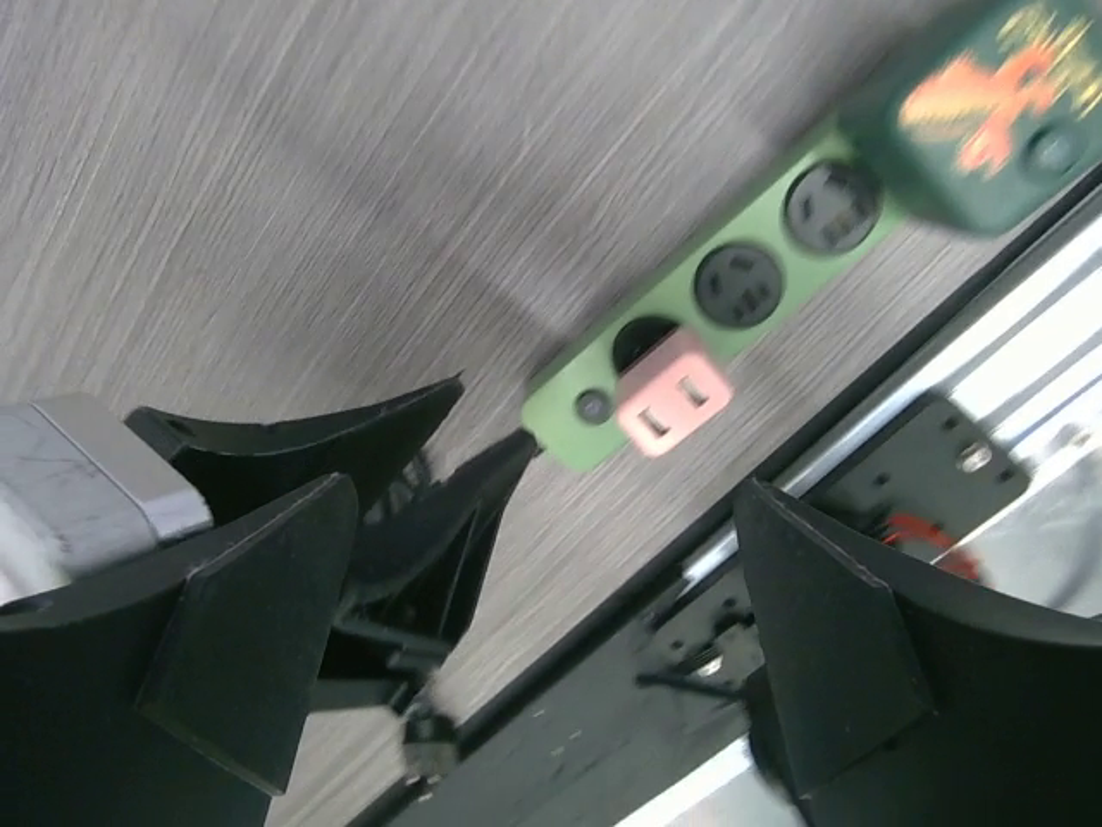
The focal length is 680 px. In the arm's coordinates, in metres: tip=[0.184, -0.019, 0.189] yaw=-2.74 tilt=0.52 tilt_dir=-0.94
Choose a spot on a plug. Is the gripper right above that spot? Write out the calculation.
Plug: at (675, 388)
Where the gripper would land: (594, 324)
Gap right in the picture ≈ 0.035 m
Gap up in the picture ≈ -0.008 m
Picture right, in the arm's axes = (cos(yaw), sin(yaw)) = (cos(-2.74), sin(-2.74)) = (-0.920, -0.391)
Picture up, in the arm's axes = (-sin(yaw), cos(yaw)) = (0.391, -0.920)
Move = gap right × picture right + gap up × picture up = 0.035 × (-0.920, -0.391) + (-0.008) × (0.391, -0.920) = (-0.035, -0.006) m
Goal = tip + move = (0.184, -0.019) + (-0.035, -0.006) = (0.149, -0.025) m
Length of the move = √((-0.035)² + (-0.006)²) = 0.036 m
Lined up (within 0.02 m)? 0.036 ≥ 0.02, so no
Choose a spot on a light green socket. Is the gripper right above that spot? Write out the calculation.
Light green socket: at (579, 443)
Where the gripper would land: (594, 324)
Gap right in the picture ≈ -0.004 m
Gap up in the picture ≈ -0.053 m
Picture right, in the arm's axes = (cos(yaw), sin(yaw)) = (cos(-2.74), sin(-2.74)) = (-0.920, -0.391)
Picture up, in the arm's axes = (-sin(yaw), cos(yaw)) = (0.391, -0.920)
Move = gap right × picture right + gap up × picture up = -0.004 × (-0.920, -0.391) + (-0.053) × (0.391, -0.920) = (-0.017, 0.050) m
Goal = tip + move = (0.184, -0.019) + (-0.017, 0.050) = (0.167, 0.031) m
Length of the move = √((-0.017)² + 0.050²) = 0.053 m
Lined up (within 0.02 m)? 0.053 ≥ 0.02, so no
